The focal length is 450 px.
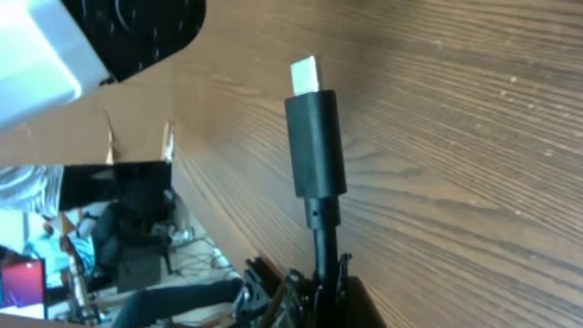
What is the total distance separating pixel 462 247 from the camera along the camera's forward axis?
0.31 meters

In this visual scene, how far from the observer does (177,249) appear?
3898 mm

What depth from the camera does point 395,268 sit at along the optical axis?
36.8 centimetres

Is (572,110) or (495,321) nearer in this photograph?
(572,110)

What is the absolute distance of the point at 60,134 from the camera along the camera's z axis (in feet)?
2.77

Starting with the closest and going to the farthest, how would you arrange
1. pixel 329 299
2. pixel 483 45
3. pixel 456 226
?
pixel 329 299
pixel 483 45
pixel 456 226

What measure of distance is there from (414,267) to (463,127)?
0.388 ft

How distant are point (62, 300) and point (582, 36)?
11.580 feet

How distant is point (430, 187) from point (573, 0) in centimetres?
15.6

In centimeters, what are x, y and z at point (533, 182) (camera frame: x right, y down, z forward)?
(14.3, 1.1, 25.6)

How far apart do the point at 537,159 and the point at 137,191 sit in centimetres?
419.1

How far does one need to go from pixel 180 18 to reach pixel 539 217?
9.03 inches

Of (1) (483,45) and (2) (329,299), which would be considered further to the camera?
(1) (483,45)

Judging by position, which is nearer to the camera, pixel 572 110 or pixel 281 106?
pixel 572 110

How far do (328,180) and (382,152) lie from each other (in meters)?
0.29

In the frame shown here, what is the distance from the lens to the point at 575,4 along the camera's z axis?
0.22m

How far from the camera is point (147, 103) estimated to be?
890 mm

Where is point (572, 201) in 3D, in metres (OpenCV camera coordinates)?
(0.155, 0.021, 0.236)

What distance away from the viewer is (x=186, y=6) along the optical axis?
23.4 cm

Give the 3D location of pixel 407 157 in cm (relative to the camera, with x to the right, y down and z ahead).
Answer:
(9.1, -0.6, 34.6)

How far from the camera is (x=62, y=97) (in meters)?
0.24

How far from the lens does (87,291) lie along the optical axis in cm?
342.6

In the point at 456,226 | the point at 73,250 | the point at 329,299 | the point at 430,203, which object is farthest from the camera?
the point at 73,250
